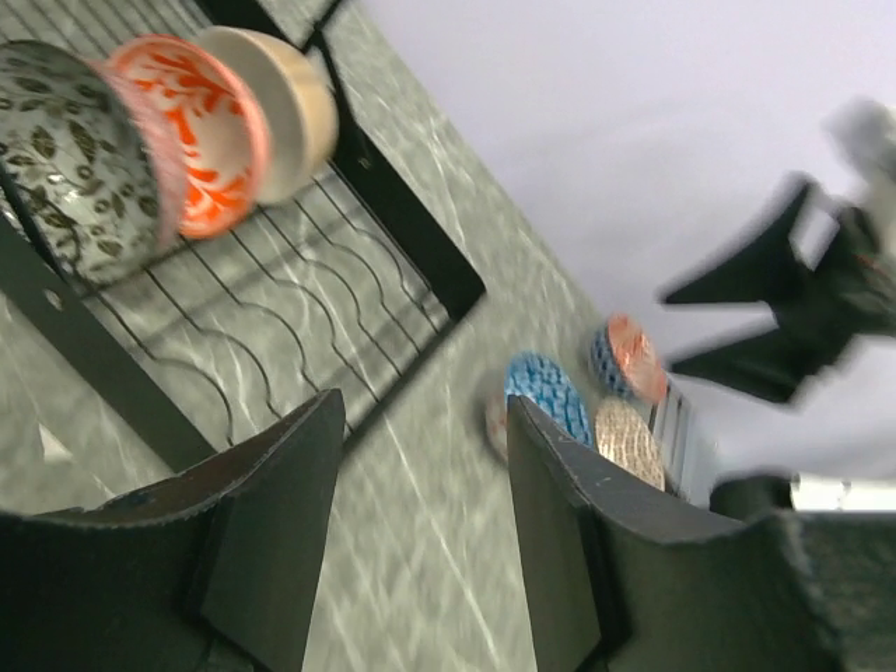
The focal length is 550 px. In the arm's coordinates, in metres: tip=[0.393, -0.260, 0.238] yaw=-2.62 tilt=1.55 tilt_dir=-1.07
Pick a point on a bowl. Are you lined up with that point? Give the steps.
Bowl: at (294, 94)
Spot straight below the gripper: (170, 568)
Error right in the picture ~ -0.042 m, after correcting for the viewing angle (in raw pixels, the point is right of the landing spot)
Error up in the picture ~ 0.249 m
Picture right, in the arm's axes = (cos(yaw), sin(yaw)) = (cos(-2.62), sin(-2.62)) = (-0.867, -0.498)
Picture up, in the arm's axes = (-sin(yaw), cos(yaw)) = (0.498, -0.867)
Move = error right * picture right + error up * picture up = -0.042 * (-0.867, -0.498) + 0.249 * (0.498, -0.867) = (0.160, -0.195) m
New position = tip + move = (0.393, -0.260) + (0.160, -0.195) = (0.553, -0.455) m
Length of the move = sqrt(0.160**2 + (-0.195)**2) = 0.252 m
Lined up (within 0.02 m)? 0.252 >= 0.02, so no
